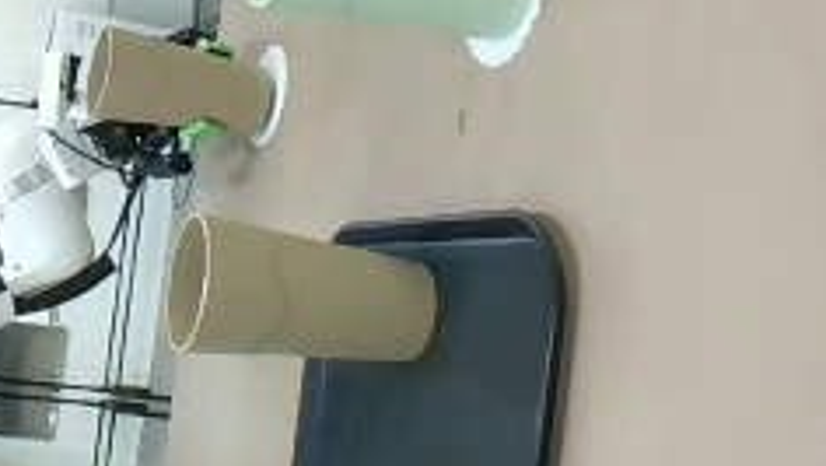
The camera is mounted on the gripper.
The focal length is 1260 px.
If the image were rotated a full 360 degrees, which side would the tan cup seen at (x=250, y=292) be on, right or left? Left.
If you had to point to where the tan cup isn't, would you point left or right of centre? Right.
